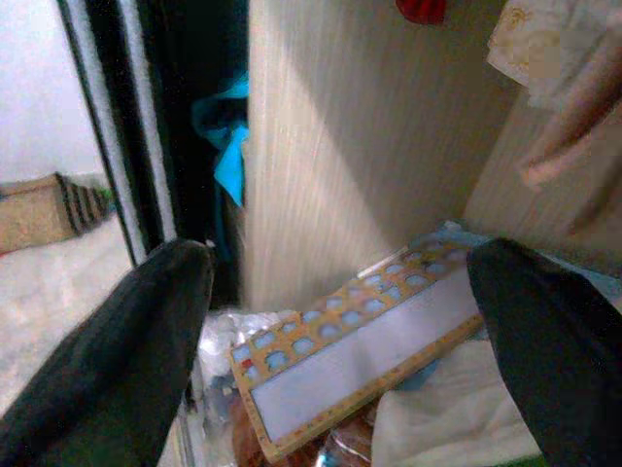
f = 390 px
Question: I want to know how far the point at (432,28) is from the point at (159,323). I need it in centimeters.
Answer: ~43.8 centimeters

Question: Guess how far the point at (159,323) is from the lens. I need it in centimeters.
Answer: Maybe 6.8 centimeters.

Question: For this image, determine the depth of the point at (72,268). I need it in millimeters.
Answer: It's about 1002 millimeters away.

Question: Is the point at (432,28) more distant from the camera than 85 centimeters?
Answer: No

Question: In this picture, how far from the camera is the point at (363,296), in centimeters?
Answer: It's roughly 55.4 centimeters from the lens.

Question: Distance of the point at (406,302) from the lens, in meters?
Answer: It's roughly 0.529 meters from the lens.

